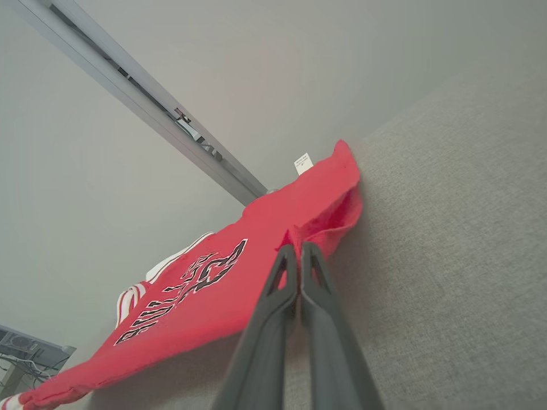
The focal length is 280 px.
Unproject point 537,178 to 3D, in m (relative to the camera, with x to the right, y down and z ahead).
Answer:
(0.154, -0.016, 0.151)

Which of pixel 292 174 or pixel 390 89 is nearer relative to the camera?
pixel 390 89

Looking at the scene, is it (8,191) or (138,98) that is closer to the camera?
(138,98)

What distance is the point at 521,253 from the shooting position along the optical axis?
131 mm

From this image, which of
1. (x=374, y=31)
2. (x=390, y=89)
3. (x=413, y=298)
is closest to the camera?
(x=413, y=298)

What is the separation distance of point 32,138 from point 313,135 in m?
0.55

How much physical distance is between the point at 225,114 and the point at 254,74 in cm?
9.2

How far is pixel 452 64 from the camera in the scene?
50.0cm

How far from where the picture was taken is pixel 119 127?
1.874ft

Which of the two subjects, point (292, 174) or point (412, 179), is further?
point (292, 174)

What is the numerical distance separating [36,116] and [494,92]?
2.317 feet

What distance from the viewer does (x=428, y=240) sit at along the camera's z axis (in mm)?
170

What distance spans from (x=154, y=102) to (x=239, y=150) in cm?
17.6

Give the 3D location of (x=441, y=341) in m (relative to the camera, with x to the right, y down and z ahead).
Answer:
(0.083, 0.068, 0.128)

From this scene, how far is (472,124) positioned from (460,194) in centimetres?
7.5

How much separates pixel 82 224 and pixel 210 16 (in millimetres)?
549

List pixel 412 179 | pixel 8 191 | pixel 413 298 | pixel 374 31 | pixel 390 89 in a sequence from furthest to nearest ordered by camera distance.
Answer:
1. pixel 8 191
2. pixel 390 89
3. pixel 374 31
4. pixel 412 179
5. pixel 413 298

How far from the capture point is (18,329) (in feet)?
3.18

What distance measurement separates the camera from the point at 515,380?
0.10 meters

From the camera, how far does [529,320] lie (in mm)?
112

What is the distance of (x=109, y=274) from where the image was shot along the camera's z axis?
817 mm

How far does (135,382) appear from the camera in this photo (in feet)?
0.95

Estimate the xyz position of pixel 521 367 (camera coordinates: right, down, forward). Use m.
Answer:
(0.105, 0.069, 0.103)
